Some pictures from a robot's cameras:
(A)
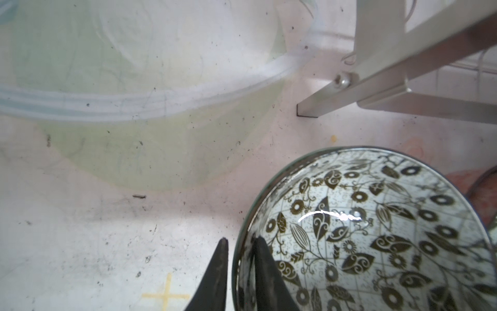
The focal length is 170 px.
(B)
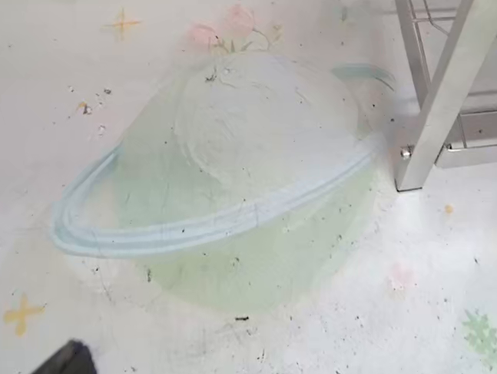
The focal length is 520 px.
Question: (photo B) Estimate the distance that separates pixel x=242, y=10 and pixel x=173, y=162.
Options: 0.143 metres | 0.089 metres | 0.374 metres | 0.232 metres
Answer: 0.143 metres

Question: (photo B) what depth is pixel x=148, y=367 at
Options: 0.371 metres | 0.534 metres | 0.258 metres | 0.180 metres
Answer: 0.371 metres

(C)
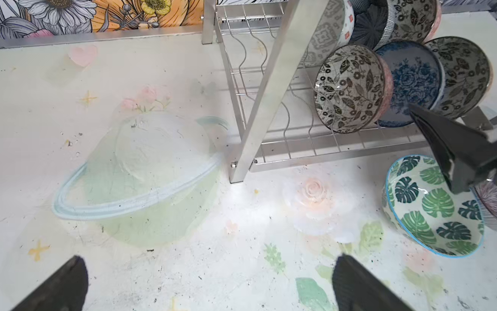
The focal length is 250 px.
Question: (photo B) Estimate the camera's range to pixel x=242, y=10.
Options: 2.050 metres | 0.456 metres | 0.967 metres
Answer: 0.456 metres

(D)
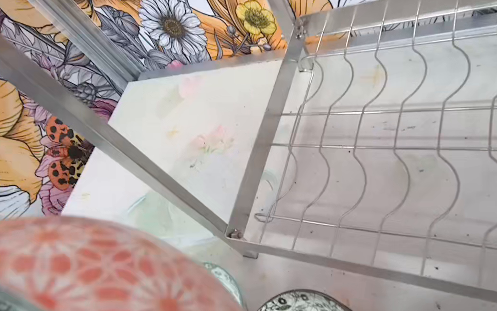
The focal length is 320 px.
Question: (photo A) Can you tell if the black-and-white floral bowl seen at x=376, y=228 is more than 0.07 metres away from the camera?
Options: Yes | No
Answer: Yes

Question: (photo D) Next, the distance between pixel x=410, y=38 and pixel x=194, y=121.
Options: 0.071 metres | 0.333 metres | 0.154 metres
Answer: 0.333 metres

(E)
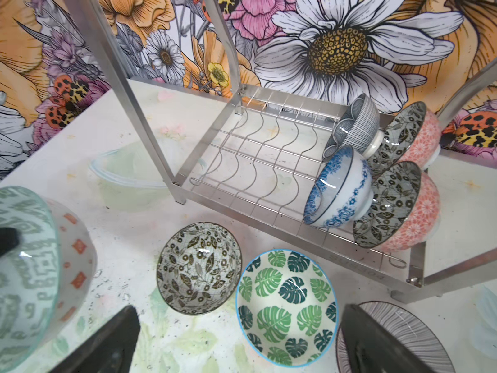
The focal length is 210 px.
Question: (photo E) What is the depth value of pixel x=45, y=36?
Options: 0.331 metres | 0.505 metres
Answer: 0.505 metres

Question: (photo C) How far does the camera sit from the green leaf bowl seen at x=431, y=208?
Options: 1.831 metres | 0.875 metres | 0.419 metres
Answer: 0.419 metres

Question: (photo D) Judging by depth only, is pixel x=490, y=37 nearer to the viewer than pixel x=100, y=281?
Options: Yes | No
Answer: No

